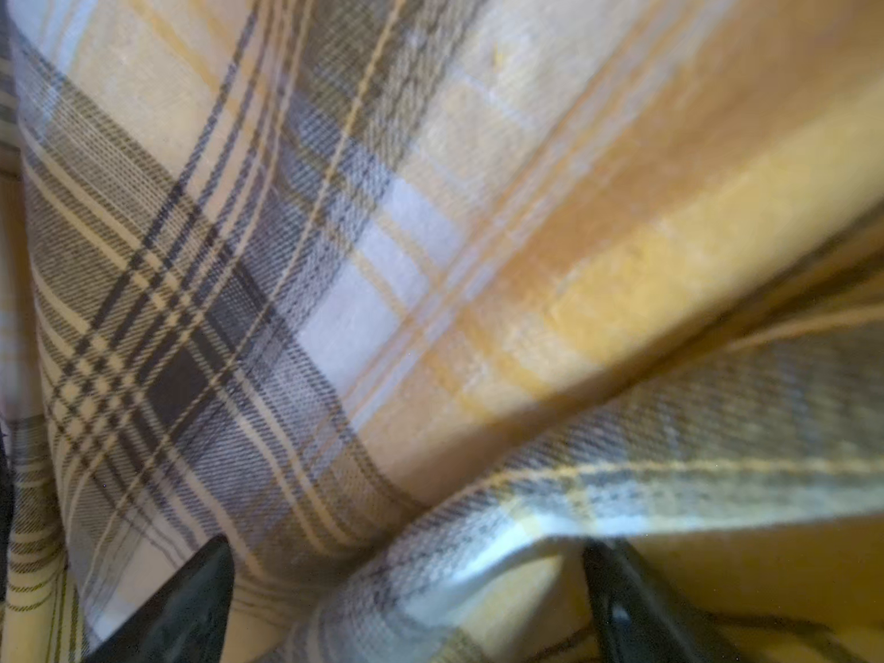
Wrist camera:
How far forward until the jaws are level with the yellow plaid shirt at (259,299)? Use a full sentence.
Along where the gripper points, the separation between its tips and the yellow plaid shirt at (259,299) is 2.7 centimetres.
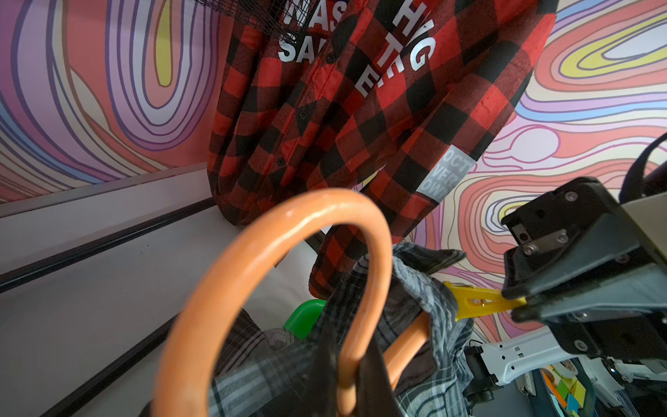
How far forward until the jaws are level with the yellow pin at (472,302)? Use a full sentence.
Along where the gripper points, the separation between its tips and the yellow pin at (472,302) is 4.6 centimetres.
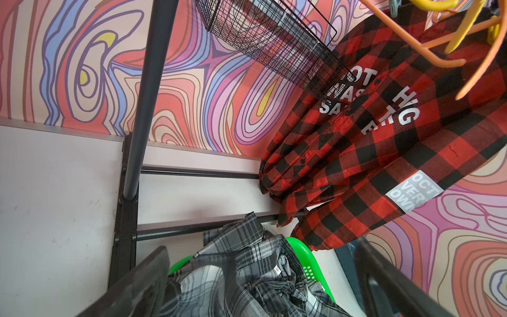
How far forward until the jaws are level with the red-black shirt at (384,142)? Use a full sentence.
Along where the gripper points, the separation between its tips and the red-black shirt at (384,142) is 28.1 centimetres.
